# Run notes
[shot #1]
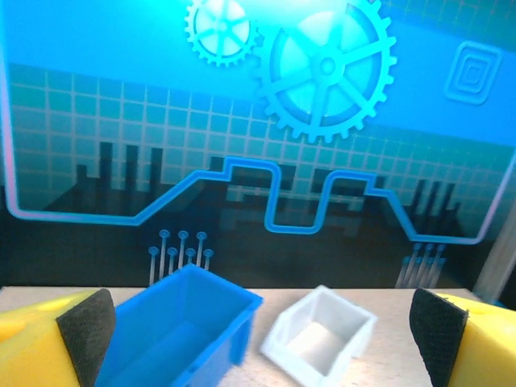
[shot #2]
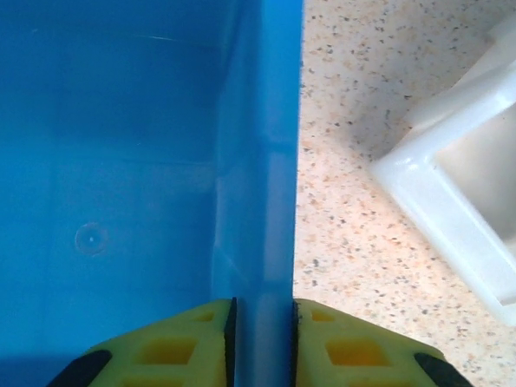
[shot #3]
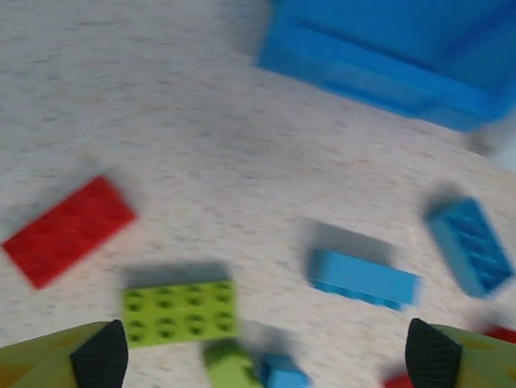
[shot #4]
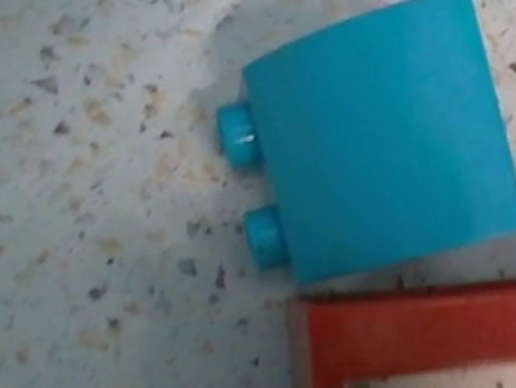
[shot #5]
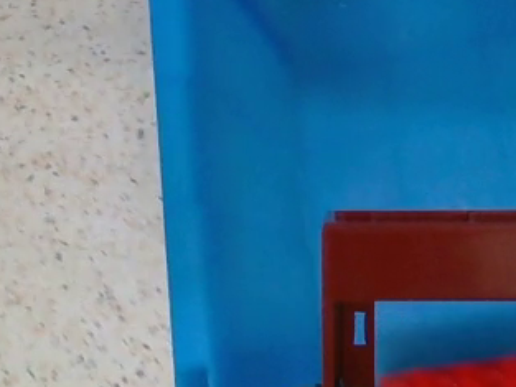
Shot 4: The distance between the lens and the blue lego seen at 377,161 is 3.7 inches.
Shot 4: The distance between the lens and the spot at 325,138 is 3.8 inches.
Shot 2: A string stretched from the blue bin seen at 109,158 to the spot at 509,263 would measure 7.9 inches.
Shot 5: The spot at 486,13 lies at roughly 10.4 inches from the camera.
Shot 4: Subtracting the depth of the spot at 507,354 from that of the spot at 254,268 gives 1.2 inches.
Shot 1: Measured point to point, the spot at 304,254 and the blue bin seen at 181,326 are 12.0 inches apart.
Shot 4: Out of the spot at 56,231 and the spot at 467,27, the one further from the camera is the spot at 56,231.
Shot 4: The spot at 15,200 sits 4.7 inches from the camera.
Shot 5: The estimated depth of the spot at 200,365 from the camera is 6.4 inches.
